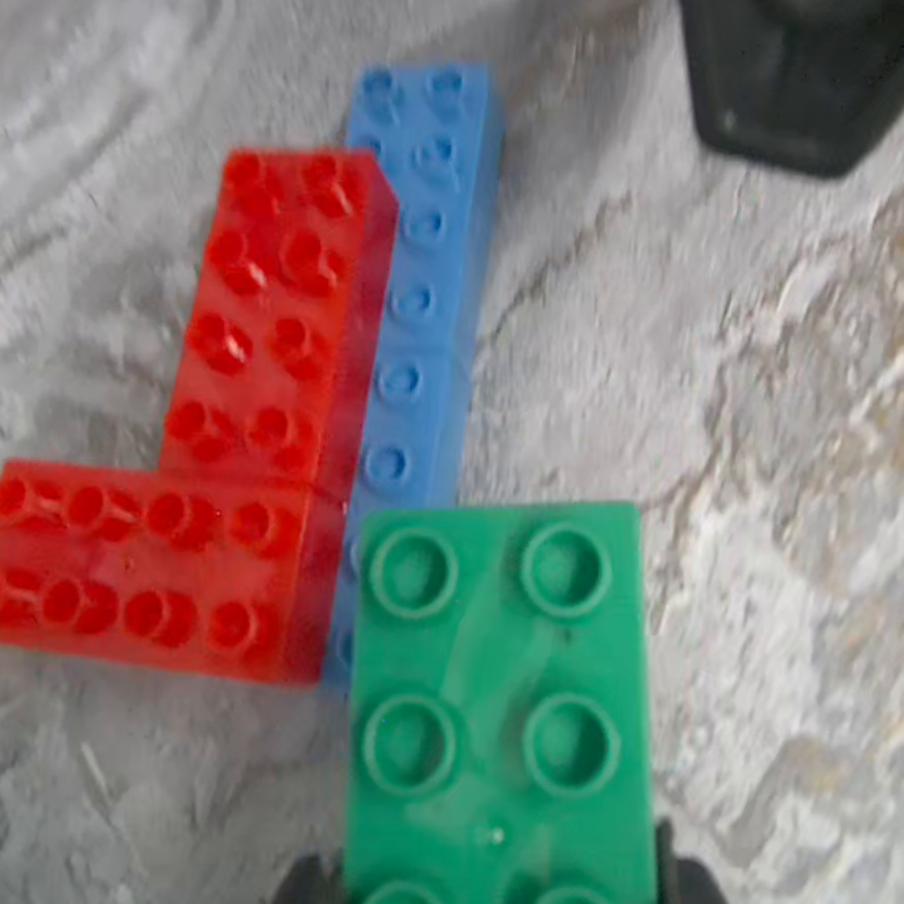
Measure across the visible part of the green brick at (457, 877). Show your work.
Actual size ≈ 3.0 cm
Edge pixels: (344, 879), (654, 875)
Size in the image = sqrt((654 - 344)^2 + (879 - 875)^2) = 310 px
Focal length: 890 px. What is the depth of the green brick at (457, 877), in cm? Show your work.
Distance = focal length * actual size / size in the image = 890 * 3.0 / 310 = 8.6 cm
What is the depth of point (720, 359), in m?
0.188
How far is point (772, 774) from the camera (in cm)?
16.3
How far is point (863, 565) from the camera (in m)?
0.171
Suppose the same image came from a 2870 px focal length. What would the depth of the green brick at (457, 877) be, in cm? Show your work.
Distance = focal length * actual size / size in the image = 2870 * 3.0 / 310 = 27.8 cm
